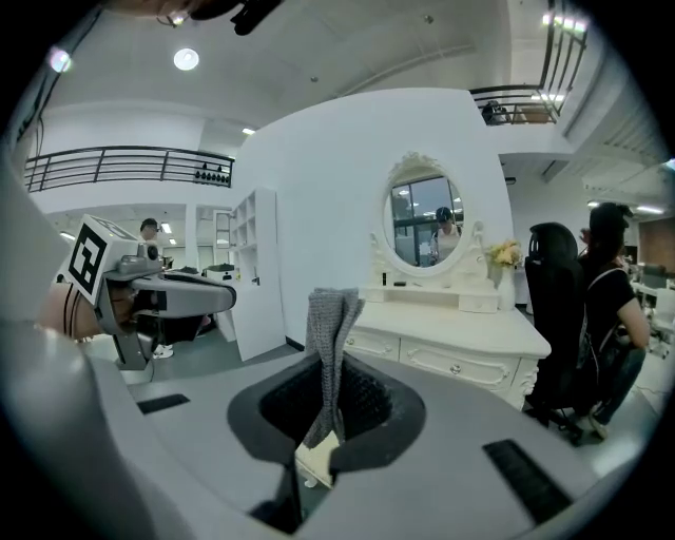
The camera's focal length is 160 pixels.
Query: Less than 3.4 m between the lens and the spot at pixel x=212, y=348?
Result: Yes
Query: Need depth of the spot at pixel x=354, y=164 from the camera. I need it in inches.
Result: 39.5 in
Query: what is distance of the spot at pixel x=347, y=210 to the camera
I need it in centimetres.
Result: 110.2 cm
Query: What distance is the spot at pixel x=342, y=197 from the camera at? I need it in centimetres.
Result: 111.9 cm
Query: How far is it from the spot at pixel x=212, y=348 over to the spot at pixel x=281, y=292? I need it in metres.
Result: 1.165 m
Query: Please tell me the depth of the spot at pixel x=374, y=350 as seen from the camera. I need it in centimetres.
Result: 57.8 cm
